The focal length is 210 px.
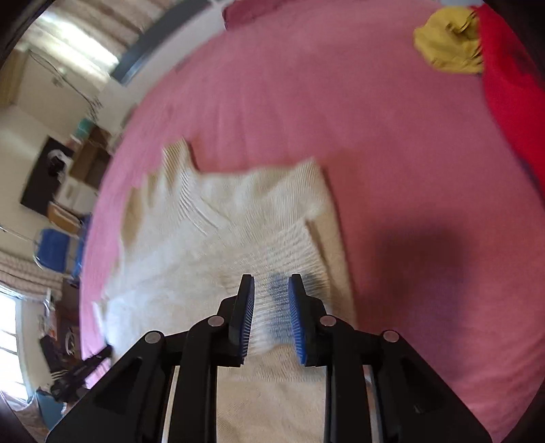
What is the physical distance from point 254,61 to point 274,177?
34.3 cm

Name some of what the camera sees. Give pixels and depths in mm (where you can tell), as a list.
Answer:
- mustard-yellow crumpled garment (446, 41)
- sweater (221, 239): 198 mm
- bright red cloth (511, 95)

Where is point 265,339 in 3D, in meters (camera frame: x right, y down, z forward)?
(-0.004, 0.086, 0.145)

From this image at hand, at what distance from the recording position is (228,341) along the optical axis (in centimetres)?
7.3

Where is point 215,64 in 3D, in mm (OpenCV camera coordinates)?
(-164, -492, 478)

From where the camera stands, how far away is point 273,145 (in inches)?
8.69

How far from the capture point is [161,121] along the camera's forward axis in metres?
0.490

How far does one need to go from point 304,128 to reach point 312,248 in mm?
134

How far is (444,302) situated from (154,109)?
3.046 feet

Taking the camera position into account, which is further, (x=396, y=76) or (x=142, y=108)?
(x=142, y=108)

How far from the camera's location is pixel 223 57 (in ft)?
1.563

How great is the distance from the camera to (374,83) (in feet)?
0.595

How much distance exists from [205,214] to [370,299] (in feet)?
0.589

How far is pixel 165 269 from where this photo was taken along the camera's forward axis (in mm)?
229

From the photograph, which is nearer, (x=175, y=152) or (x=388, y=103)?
(x=388, y=103)

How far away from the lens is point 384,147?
6.12 inches

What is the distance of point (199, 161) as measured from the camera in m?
0.286

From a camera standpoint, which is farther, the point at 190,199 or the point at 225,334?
the point at 190,199
